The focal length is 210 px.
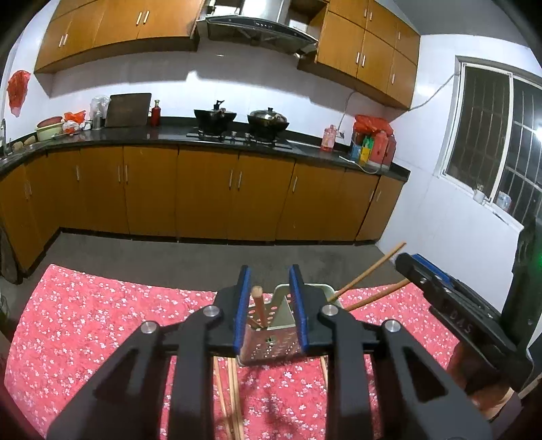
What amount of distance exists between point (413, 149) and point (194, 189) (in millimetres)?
1979

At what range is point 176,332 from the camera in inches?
2.78

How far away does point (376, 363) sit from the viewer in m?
0.061

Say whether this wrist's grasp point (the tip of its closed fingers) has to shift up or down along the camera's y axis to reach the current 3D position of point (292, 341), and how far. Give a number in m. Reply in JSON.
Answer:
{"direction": "down", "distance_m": 0.136}

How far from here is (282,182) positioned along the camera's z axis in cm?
143.1

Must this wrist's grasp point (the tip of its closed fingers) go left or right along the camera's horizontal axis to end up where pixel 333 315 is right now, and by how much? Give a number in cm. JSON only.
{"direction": "right", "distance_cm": 2.6}

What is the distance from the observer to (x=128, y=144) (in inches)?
40.17

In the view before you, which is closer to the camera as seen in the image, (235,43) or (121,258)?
(121,258)

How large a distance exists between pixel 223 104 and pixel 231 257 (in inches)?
50.16

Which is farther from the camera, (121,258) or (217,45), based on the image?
(217,45)

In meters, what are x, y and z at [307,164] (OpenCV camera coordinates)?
(0.259, -0.397, 1.406)

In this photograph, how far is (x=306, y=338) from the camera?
0.227ft

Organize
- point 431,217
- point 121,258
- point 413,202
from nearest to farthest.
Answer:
point 121,258 < point 431,217 < point 413,202

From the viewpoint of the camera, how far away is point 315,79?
159.6 centimetres

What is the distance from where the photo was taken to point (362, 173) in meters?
1.552

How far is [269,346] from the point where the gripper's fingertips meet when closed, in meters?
0.188

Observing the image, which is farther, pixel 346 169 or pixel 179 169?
pixel 346 169

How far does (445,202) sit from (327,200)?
106.4 cm

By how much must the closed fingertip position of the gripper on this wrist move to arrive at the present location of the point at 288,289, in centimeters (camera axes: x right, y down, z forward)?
(2.6, 6.3, 15.6)

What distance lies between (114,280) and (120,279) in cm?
92.1

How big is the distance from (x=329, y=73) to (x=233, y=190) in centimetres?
131.5

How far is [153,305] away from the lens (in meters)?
0.339

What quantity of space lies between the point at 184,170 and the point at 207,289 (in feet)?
2.480

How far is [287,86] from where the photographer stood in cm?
158.8

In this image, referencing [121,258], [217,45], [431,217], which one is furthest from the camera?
[431,217]

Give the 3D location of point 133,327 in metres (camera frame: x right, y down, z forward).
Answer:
(-0.249, 0.195, 0.281)

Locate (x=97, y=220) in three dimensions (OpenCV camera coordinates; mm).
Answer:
(-1324, -1, 1190)
